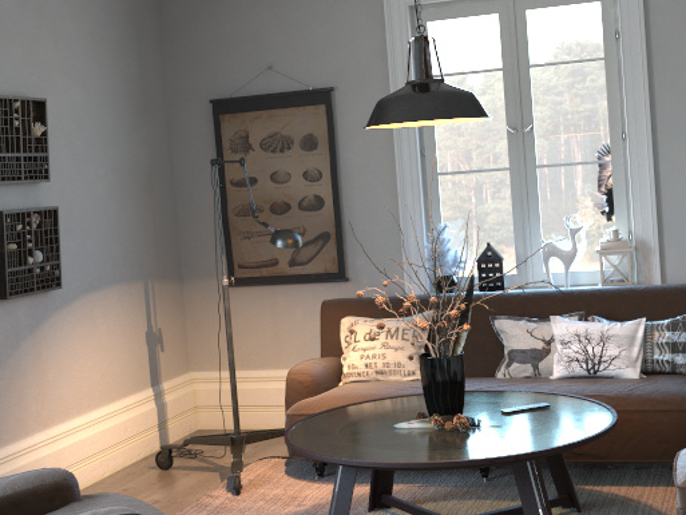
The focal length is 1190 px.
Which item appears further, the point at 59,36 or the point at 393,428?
the point at 59,36

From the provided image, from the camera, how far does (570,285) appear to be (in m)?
6.63

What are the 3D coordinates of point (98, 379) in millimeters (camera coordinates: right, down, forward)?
(-1306, 649, 6351)

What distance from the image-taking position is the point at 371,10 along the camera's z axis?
6800 millimetres

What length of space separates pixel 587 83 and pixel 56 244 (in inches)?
117

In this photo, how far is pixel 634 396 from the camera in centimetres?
526

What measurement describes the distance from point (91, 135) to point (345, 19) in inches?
63.6

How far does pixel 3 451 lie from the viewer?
5508mm

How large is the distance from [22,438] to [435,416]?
7.12 ft

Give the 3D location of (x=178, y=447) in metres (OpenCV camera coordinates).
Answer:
(-0.86, 1.00, 6.26)

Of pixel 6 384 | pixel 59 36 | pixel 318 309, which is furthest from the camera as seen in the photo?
pixel 318 309

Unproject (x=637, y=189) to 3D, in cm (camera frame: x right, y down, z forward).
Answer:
(159, -37, 640)

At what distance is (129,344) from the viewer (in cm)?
668

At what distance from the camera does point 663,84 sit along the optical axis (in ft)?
20.7

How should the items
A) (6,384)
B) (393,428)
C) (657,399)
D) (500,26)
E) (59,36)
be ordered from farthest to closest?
(500,26) > (59,36) > (6,384) > (657,399) > (393,428)

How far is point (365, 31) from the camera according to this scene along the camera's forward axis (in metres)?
6.82

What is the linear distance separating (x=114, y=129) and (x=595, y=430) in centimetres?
346

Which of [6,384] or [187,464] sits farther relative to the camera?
[187,464]

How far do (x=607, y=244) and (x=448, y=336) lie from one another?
78.8 inches

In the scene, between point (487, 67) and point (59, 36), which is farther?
point (487, 67)

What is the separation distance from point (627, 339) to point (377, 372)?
1.27m

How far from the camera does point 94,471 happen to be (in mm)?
6192

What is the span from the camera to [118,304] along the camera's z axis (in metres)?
6.59
